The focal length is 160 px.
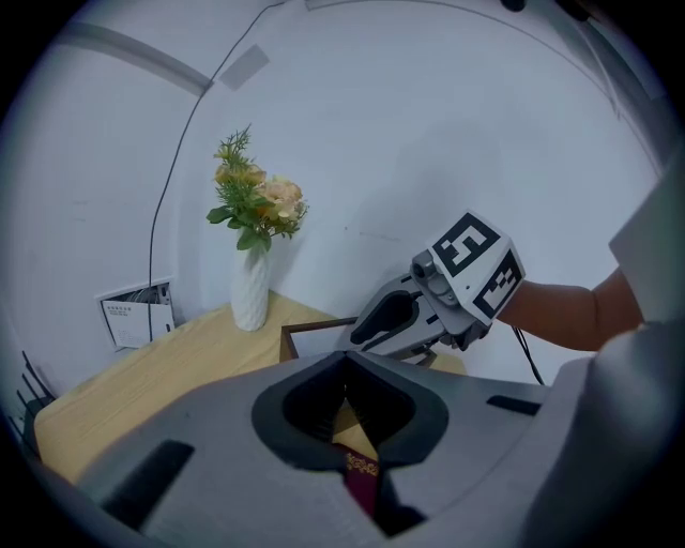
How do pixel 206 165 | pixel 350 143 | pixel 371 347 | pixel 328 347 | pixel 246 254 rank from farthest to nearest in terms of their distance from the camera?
pixel 206 165
pixel 350 143
pixel 246 254
pixel 328 347
pixel 371 347

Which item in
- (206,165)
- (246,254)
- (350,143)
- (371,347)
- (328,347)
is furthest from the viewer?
(206,165)

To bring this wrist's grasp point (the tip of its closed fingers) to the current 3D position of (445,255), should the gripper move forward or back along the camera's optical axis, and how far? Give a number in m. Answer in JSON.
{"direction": "forward", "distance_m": 0.026}

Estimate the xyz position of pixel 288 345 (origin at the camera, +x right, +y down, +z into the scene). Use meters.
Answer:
(-0.064, 0.086, 0.178)

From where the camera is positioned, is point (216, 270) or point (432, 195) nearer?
point (432, 195)

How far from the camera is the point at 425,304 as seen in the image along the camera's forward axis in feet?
0.521

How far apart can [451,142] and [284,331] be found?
0.487 metres

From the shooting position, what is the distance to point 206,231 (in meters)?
0.488

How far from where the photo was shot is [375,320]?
202mm

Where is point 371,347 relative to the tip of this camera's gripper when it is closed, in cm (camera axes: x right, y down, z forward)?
(2.6, 2.9, 6.0)

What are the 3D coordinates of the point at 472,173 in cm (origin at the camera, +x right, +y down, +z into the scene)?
(28.4, -21.7, 26.1)

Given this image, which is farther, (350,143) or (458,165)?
(350,143)

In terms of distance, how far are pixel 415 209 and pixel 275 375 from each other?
36.4cm

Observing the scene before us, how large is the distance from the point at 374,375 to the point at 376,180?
0.363m

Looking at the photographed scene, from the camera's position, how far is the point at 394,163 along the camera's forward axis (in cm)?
30.5

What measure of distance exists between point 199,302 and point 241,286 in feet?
1.887

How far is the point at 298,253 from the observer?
1.338 ft

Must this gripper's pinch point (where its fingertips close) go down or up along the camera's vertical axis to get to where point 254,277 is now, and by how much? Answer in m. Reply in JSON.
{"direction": "up", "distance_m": 0.046}

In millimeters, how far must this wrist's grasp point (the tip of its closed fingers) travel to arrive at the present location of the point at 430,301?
98

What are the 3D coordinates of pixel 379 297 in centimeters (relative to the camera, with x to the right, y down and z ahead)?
(5.1, 3.2, 21.2)

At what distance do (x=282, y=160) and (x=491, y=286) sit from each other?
498 millimetres

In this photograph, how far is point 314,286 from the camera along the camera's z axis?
1.364ft

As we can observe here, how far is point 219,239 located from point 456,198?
0.695 metres

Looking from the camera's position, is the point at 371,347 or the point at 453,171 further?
the point at 453,171

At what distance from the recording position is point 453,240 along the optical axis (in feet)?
0.443

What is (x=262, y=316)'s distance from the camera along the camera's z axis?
293 millimetres

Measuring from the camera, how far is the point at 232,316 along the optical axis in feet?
1.019
